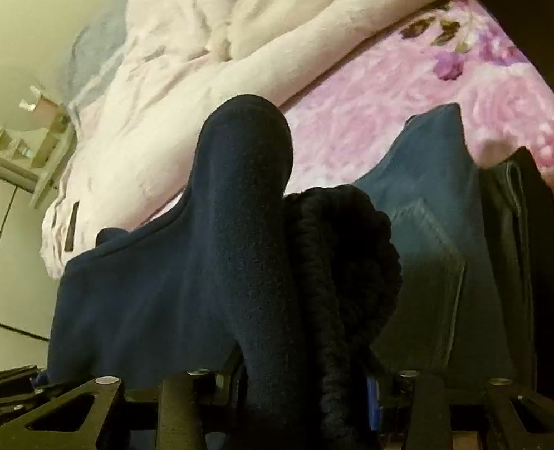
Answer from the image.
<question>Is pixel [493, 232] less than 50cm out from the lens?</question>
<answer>yes</answer>
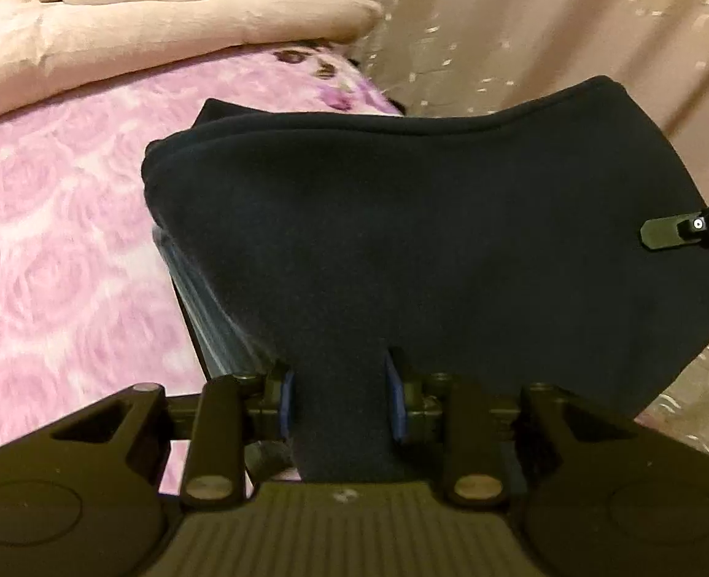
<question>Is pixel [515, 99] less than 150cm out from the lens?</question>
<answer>yes</answer>
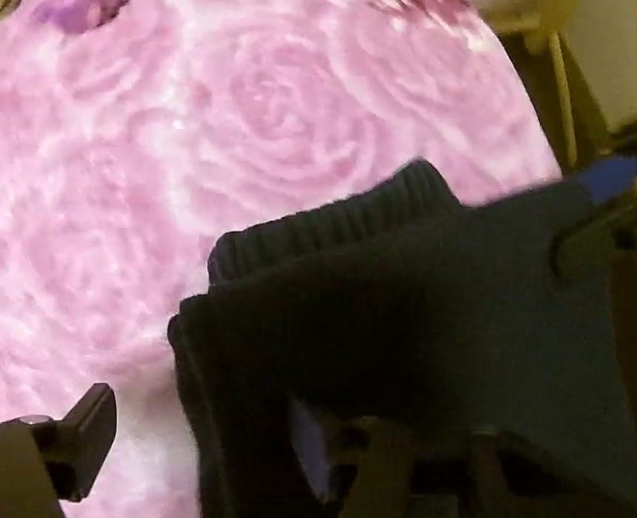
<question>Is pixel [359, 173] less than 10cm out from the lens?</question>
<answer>no</answer>
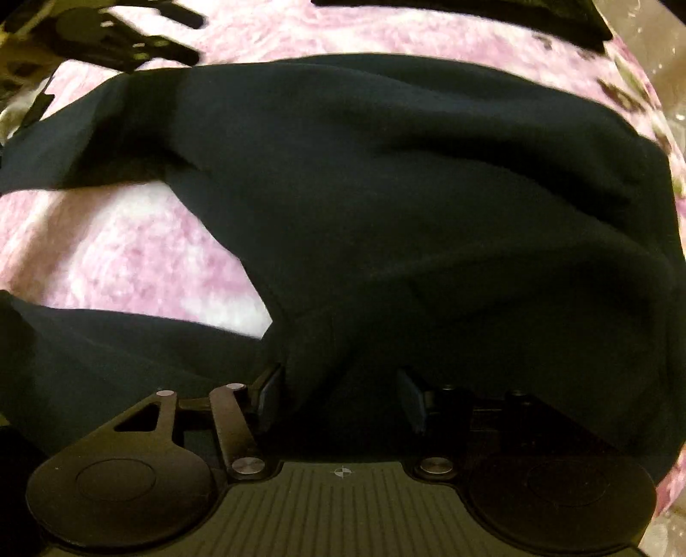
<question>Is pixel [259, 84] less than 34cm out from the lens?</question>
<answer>yes</answer>
